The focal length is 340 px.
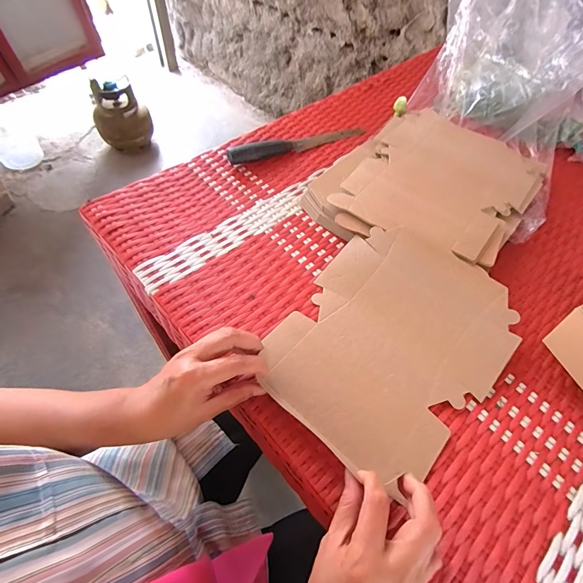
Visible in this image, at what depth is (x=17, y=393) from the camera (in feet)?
1.166

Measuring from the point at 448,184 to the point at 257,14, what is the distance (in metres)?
1.670

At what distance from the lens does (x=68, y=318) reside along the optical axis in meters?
1.155

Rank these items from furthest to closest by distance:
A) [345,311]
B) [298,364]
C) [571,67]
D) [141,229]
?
[571,67], [141,229], [345,311], [298,364]

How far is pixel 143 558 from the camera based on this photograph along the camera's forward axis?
256 millimetres

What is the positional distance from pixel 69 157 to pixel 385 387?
1838 millimetres

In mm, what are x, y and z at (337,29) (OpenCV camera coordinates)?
(187, -1068, 1388)

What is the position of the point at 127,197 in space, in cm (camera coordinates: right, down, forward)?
(-22.6, -13.0, 47.2)

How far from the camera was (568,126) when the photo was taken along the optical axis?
0.585 meters

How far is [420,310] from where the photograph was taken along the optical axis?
39.4cm

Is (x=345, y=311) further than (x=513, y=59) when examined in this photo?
No

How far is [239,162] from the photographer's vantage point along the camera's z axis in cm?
52.4

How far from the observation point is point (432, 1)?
111.2cm

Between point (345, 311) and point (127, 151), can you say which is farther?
point (127, 151)

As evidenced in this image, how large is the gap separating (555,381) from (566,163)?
427 mm

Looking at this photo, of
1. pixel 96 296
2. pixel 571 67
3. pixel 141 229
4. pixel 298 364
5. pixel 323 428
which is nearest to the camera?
pixel 323 428

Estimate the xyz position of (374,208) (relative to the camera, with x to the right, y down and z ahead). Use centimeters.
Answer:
(10.9, -10.9, 44.7)

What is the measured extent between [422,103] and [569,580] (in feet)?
2.258

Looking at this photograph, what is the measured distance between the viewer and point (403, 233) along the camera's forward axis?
0.428 m

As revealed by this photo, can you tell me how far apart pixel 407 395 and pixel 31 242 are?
1.560 metres

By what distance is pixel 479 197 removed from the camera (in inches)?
18.69

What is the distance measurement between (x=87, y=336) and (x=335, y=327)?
1071 millimetres
